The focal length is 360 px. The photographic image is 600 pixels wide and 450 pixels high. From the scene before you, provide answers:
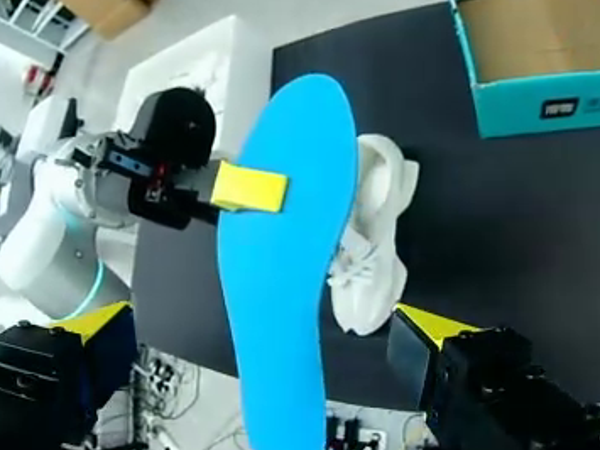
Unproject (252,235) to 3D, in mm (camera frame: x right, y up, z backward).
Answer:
(-27, -6, -207)

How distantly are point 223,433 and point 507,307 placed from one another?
1544 millimetres

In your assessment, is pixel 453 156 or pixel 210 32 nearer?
pixel 453 156

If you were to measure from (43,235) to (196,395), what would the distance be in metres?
1.60

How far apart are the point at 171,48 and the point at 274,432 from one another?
80.4 centimetres

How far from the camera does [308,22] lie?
1742mm

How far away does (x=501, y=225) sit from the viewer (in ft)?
1.52

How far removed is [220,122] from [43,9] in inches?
194.48

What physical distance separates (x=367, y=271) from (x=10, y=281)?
43.3 cm

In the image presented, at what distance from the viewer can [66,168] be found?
0.29 m

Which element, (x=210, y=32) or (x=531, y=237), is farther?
(x=210, y=32)

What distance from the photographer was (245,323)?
0.21m

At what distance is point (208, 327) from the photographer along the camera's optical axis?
69.8cm

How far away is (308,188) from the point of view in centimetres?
19.4

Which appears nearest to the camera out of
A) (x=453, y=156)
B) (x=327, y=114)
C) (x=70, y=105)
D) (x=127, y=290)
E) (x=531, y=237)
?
(x=327, y=114)

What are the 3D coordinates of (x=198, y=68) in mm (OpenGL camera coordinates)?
(-227, 352, -732)

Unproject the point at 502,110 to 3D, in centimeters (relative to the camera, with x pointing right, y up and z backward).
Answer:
(27.3, 14.1, -40.3)

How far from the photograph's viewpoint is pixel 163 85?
788 millimetres

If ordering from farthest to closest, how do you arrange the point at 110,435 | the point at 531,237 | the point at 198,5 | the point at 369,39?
the point at 198,5 → the point at 110,435 → the point at 369,39 → the point at 531,237

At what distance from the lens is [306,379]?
0.19 metres

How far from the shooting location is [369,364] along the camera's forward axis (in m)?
0.53

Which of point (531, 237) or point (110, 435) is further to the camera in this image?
point (110, 435)

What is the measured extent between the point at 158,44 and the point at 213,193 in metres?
2.98
